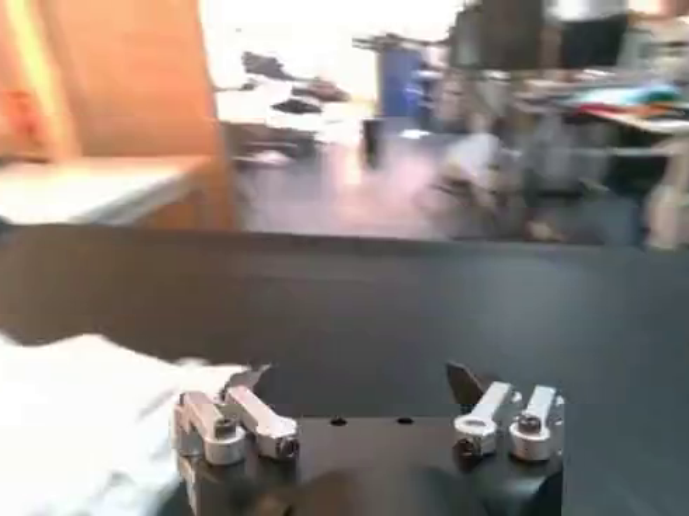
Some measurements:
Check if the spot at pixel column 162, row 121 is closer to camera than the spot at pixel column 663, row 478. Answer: No.
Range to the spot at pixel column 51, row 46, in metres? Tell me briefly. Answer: Around 1.41 m.
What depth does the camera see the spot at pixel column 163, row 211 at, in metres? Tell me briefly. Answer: Close to 1.33 m.
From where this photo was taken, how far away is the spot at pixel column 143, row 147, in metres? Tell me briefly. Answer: Maybe 1.49 m.
